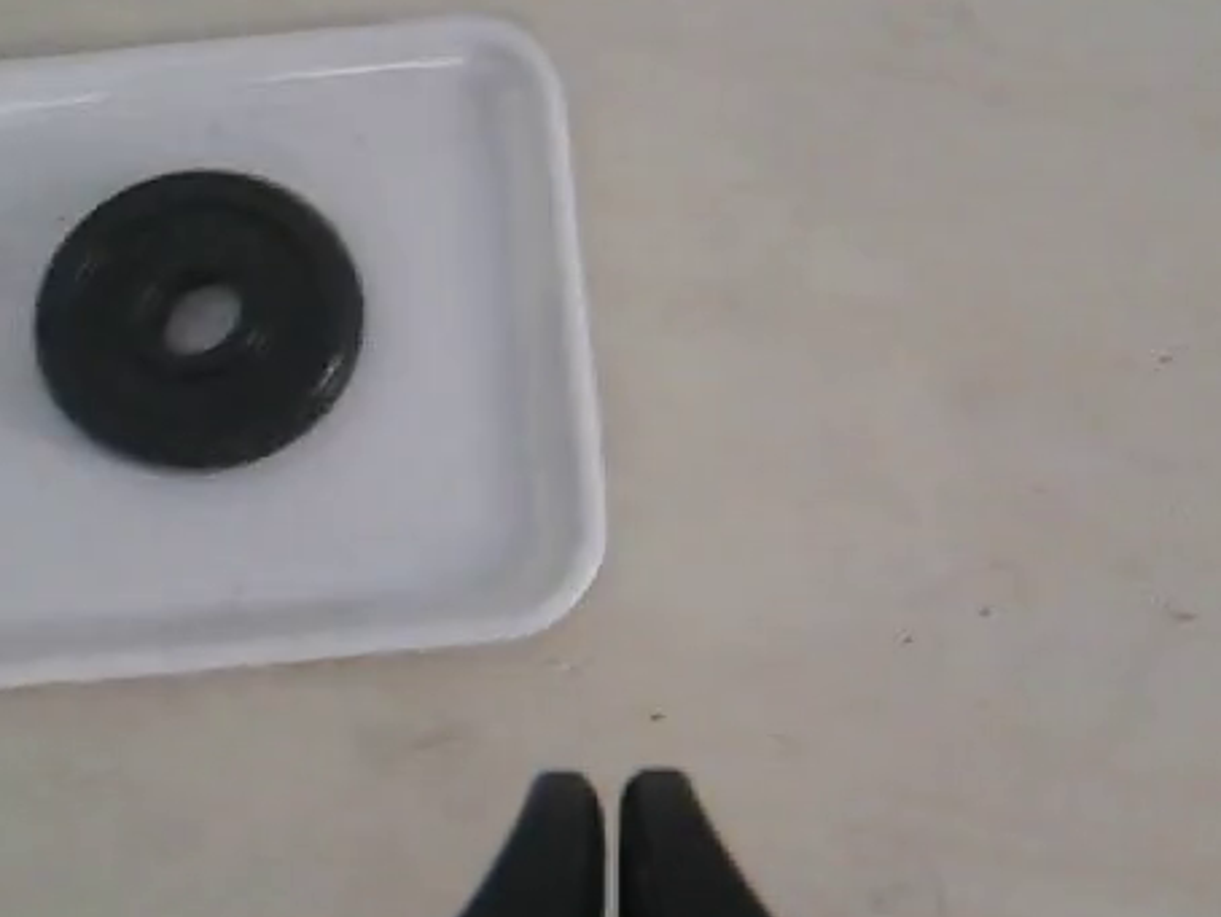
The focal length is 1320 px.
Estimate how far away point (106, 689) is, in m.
0.36
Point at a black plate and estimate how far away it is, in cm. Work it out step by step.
Pixel: (200, 321)
Endpoints: (37, 308), (359, 333)
Span in pixels = √((359 − 37)² + (333 − 308)²) = 323 px
Actual span ≈ 9.1 cm
Depth = focal length × actual span ÷ span in pixels = 1320 × 9.1 ÷ 323 = 37.2 cm
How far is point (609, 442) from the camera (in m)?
0.37
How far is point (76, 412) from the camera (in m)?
0.37
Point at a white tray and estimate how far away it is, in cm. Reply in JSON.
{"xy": [531, 539], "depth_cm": 36.1}
